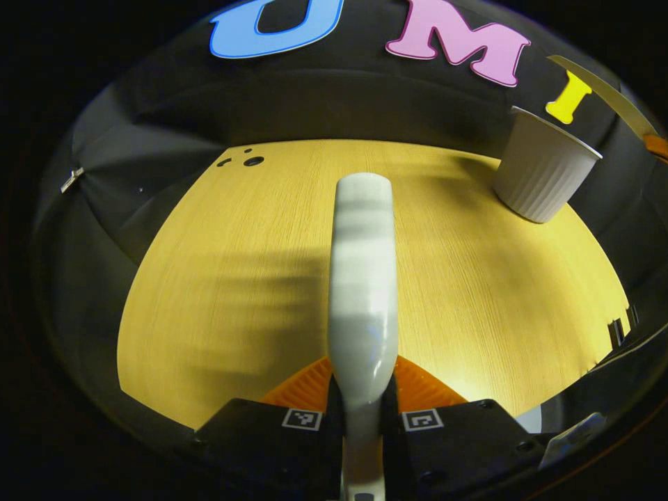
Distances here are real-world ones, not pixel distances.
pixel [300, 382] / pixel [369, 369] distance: 1.5 inches
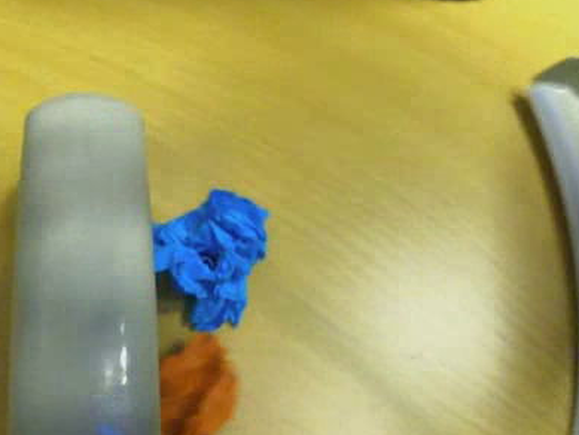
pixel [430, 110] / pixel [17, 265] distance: 7.1 inches
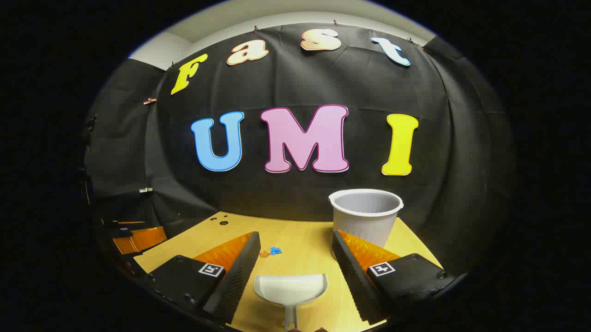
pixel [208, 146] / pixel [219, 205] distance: 14.8 inches
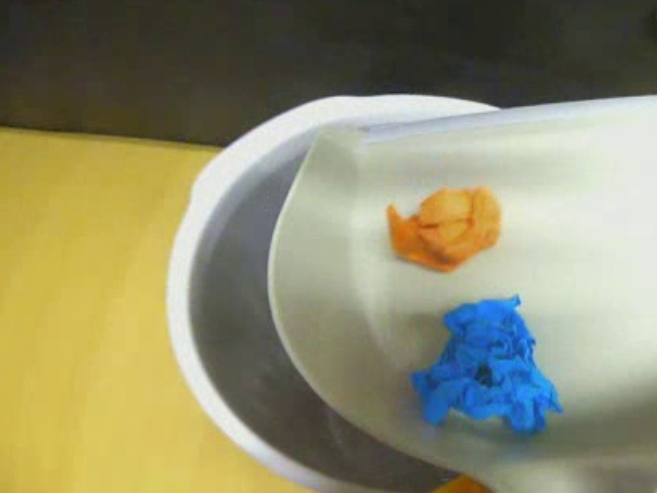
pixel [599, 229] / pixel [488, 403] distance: 2.8 inches
